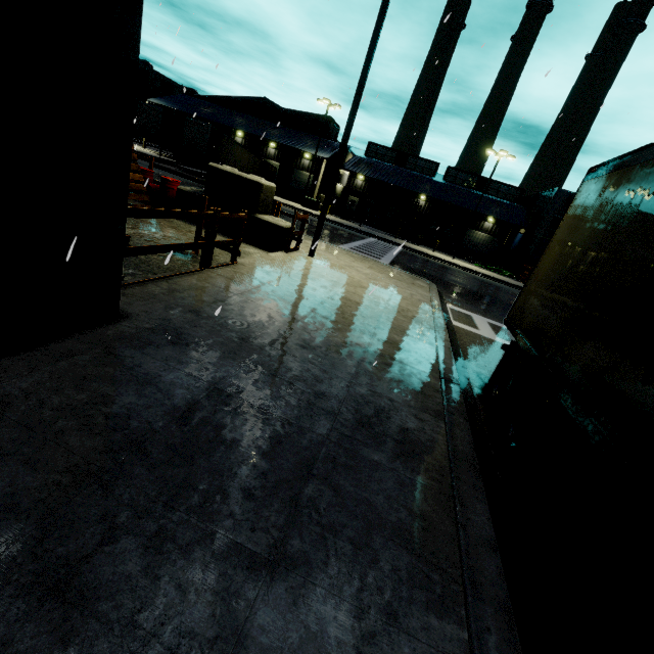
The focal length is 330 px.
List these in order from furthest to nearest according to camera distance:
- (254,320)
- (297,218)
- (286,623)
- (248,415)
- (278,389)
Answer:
1. (297,218)
2. (254,320)
3. (278,389)
4. (248,415)
5. (286,623)

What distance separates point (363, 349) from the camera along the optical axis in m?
5.37

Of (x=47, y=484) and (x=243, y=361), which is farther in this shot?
(x=243, y=361)

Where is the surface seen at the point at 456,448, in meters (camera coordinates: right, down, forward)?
(1.44, 1.35, 3.64)

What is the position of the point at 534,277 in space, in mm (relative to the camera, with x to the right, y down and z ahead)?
(3659, -872, 5754)

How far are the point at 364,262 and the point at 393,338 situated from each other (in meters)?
7.95

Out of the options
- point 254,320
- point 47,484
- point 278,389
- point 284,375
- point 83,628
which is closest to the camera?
point 83,628

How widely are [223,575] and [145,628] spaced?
1.34 ft

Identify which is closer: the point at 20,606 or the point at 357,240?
the point at 20,606

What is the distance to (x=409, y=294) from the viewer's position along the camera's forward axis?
10492mm

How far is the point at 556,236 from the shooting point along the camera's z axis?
557 centimetres

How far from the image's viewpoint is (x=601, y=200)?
4488 mm

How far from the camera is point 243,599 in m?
1.79

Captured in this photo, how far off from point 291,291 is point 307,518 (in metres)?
5.16

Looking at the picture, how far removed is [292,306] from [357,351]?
168 centimetres

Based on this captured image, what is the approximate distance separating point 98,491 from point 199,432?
0.79 m

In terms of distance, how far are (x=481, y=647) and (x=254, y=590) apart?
1373 mm

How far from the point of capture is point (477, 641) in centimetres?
194

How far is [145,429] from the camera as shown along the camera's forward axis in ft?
8.55

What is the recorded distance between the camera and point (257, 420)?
3094mm

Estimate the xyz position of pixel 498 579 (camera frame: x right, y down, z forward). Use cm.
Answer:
(123, 181, 234)

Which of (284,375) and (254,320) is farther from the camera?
(254,320)

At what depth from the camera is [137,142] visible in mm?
57375
